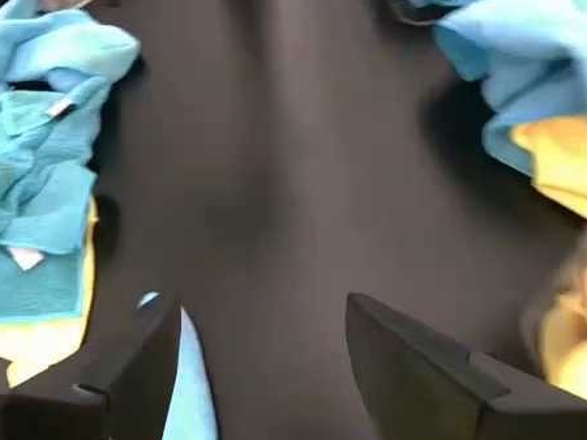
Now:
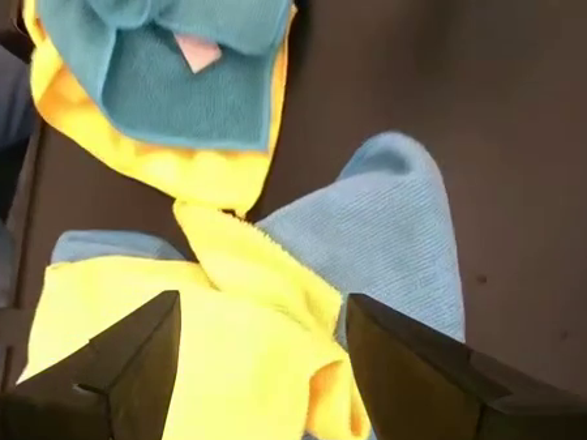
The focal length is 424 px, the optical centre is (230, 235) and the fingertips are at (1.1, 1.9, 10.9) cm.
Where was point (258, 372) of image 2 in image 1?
out of view
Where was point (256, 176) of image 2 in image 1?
[75, 337]
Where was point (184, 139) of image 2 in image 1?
[20, 317]
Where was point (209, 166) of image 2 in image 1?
[40, 334]
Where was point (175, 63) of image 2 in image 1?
[10, 266]
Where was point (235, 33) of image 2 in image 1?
[49, 243]
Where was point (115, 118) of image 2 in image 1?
out of view
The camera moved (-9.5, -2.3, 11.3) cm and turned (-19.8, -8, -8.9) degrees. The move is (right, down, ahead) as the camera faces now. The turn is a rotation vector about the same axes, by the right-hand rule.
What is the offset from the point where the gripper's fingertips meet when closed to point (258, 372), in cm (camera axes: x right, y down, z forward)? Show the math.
In image 1: out of view, so can't triangulate
Depth ≈ 18.9 cm
Right of the camera = (x − centre x) × depth ÷ focal length = (258 − 230) × 18.9 ÷ 424 = 1.2 cm
Down from the camera = (y − centre y) × depth ÷ focal length = (372 − 235) × 18.9 ÷ 424 = 6.1 cm
From the fingertips = (right, down, depth) − fingertips = (1.2, 6.1, 18.9) − (1.1, 1.9, 10.9) = (0.1, 4.2, 8.0) cm
Would closing now pinch that exact spot? no
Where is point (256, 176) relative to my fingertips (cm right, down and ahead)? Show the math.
In image 1: (75, 337)
Lens distortion: small
With the camera's turn undone = (75, 337) rotated by (19.8, 8, 8.9) degrees = (139, 168)
Shift in x = 139 − 256 = -117 px
Pixels from centre = 139 − 230 = -91 px
Depth = (focal length × move right − pixels from centre × move ahead) ÷ shift = (424 × (-9.5) − (-91) × 11.3) ÷ (-117) = (-4028 − (-1028.3)) ÷ (-117) = -2999.7 ÷ (-117) = 25.6 cm
Right of the camera = (x − centre x) × depth ÷ focal length = (256 − 230) × 25.6 ÷ 424 = 1.6 cm
Down from the camera = (y − centre y) × depth ÷ focal length = (176 − 235) × 25.6 ÷ 424 = -3.6 cm
From the fingertips = (right, down, depth) − fingertips = (1.6, -3.6, 25.6) − (1.1, 1.9, 10.9) = (0.5, -5.5, 14.7) cm
Would closing now pinch that exact spot? no
